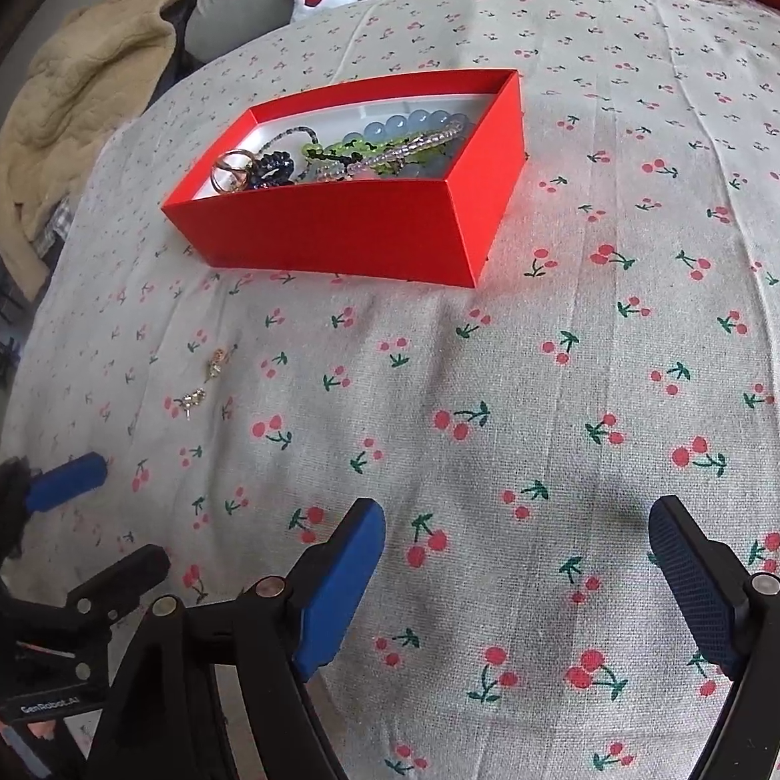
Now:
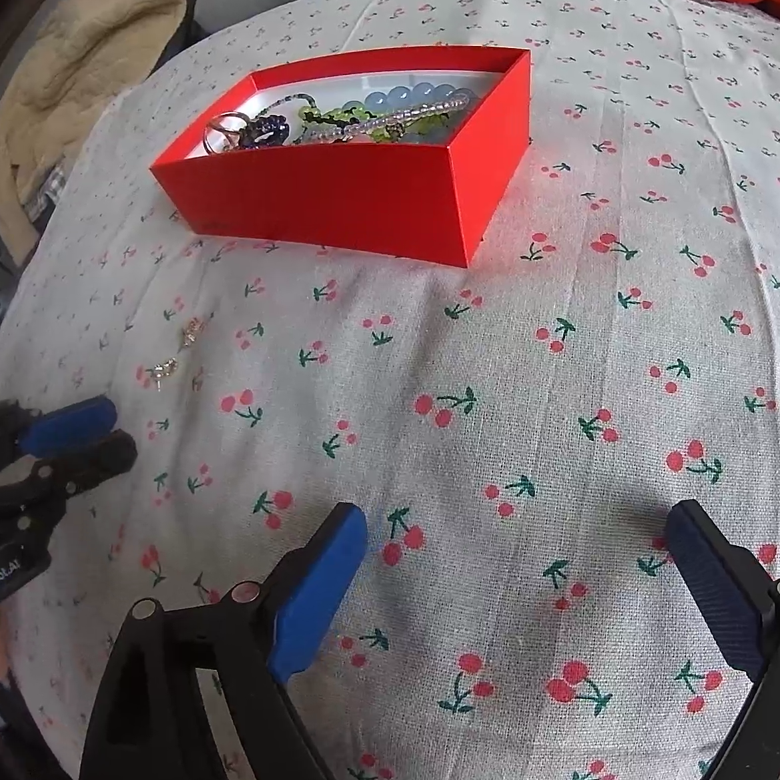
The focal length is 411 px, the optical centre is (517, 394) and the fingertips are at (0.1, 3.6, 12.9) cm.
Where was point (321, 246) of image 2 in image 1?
[335, 274]
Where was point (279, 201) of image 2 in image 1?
[291, 235]
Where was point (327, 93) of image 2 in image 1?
[326, 124]
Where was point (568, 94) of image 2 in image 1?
[561, 105]
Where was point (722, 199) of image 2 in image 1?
[715, 199]
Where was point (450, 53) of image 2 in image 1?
[442, 77]
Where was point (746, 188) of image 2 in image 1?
[739, 186]
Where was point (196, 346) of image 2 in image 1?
[222, 377]
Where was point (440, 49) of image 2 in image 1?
[432, 74]
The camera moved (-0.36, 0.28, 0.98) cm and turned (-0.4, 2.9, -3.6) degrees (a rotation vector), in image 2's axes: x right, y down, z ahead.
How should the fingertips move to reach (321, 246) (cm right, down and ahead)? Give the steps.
Same point in image 1: (335, 274)
Lens distortion: too large to triangulate
Depth by eye ≈ 15.6 cm
Right of the camera ≈ -8.5 cm
Down from the camera ≈ -6.4 cm
From the fingertips = (right, down, depth) - fingertips = (-8.5, -6.4, 15.6) - (0.1, 3.6, 12.9) = (-8.6, -10.0, 2.7) cm
Between the fingers? no
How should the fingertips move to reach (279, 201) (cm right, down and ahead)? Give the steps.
Same point in image 1: (291, 235)
Lens distortion: too large to triangulate
Depth by eye ≈ 13.5 cm
Right of the camera ≈ -9.8 cm
Down from the camera ≈ -7.9 cm
From the fingertips = (right, down, depth) - fingertips = (-9.8, -7.9, 13.5) - (0.1, 3.6, 12.9) = (-9.9, -11.5, 0.6) cm
Between the fingers? no
